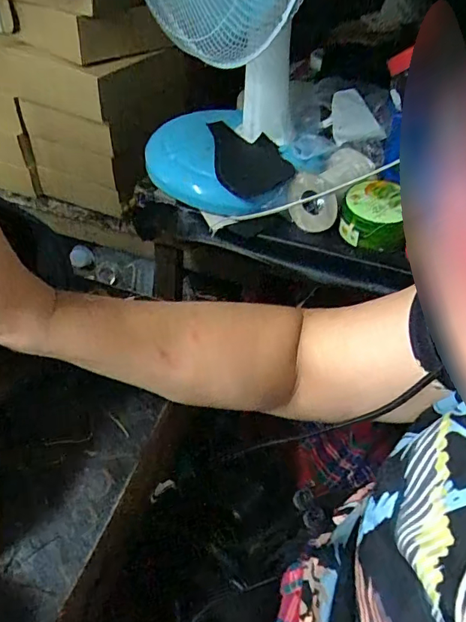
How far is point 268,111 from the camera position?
2.404 ft

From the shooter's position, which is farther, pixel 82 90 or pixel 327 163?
pixel 82 90

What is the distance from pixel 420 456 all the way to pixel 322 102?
683mm

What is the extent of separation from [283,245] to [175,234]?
0.171m

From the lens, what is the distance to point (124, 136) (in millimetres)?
895

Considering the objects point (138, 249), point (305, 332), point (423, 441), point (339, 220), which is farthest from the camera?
point (138, 249)

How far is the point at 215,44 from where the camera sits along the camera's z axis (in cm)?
55.2

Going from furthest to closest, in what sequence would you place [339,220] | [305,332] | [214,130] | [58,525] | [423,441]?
[214,130] → [339,220] → [305,332] → [58,525] → [423,441]

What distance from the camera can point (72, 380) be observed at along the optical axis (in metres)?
0.358

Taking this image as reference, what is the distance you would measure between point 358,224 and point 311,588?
0.458 metres

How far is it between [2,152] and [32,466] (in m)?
0.847

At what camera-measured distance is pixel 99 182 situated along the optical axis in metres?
1.000

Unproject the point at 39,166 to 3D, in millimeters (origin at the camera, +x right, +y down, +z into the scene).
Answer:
(-403, -300, 983)

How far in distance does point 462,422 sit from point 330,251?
1.520 ft

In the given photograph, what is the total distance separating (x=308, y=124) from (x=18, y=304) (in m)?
0.639

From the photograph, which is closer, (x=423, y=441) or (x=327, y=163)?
(x=423, y=441)

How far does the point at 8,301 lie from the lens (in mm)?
266

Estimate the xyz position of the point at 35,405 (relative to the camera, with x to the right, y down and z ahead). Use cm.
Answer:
(-14.4, 6.9, 34.5)

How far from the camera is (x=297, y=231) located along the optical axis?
691 millimetres

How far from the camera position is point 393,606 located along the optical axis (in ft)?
0.777

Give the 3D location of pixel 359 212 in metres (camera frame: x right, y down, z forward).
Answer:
(0.172, -0.134, 0.643)

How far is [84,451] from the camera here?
13.05 inches
